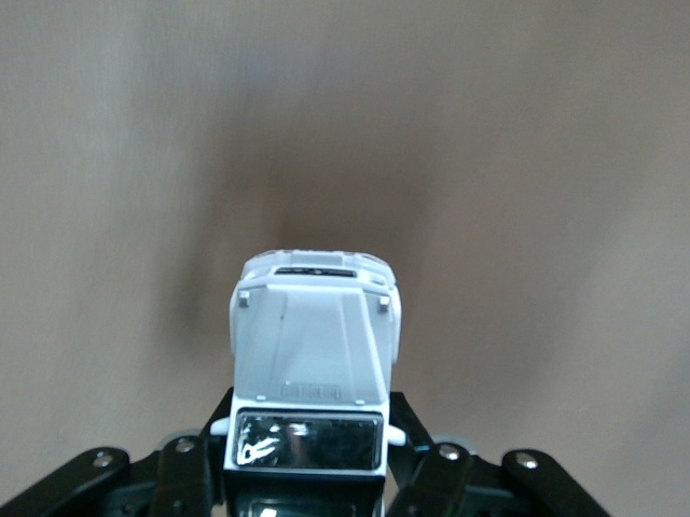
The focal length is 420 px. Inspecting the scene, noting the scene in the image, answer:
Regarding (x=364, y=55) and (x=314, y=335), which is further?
(x=364, y=55)

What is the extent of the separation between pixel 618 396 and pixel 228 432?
0.825ft

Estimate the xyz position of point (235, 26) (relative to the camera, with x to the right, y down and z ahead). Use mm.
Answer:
(-40, -84, 149)

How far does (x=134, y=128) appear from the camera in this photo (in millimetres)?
153

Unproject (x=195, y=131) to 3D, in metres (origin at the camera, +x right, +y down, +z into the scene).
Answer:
(-0.058, -0.049, 0.158)

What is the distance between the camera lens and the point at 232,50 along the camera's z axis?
151 mm

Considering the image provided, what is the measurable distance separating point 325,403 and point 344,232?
0.285 ft

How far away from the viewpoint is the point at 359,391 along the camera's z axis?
114 mm

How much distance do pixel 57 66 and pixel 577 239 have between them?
23.6cm

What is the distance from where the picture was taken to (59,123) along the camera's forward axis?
0.147 metres

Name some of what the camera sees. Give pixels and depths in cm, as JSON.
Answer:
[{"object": "white jeep toy", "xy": [313, 344], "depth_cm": 11.3}]

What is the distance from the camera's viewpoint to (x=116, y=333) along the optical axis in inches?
6.93

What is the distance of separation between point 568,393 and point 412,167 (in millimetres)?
173

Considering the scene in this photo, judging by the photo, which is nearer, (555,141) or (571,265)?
(555,141)

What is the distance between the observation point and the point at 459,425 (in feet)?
0.778

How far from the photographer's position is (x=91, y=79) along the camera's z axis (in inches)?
5.70

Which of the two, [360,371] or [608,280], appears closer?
[360,371]

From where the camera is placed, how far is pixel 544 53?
178mm
